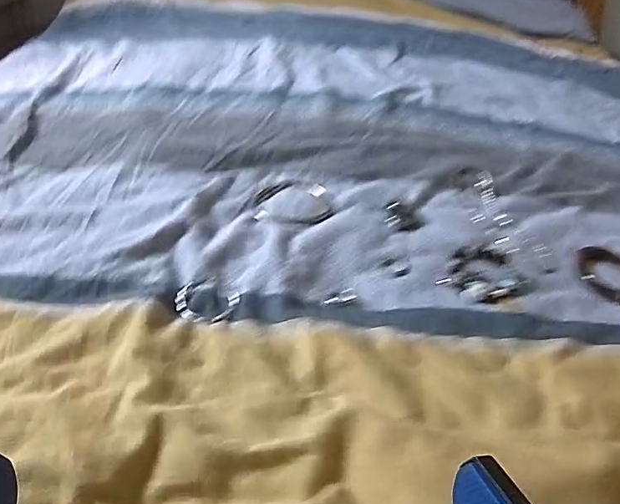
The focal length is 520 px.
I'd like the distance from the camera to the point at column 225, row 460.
9.6 in.

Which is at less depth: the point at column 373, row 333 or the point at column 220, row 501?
The point at column 220, row 501.

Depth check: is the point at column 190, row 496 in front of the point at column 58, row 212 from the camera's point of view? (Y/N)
Y.

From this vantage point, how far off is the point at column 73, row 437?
9.6 in.

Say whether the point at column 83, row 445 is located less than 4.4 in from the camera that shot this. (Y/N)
N.

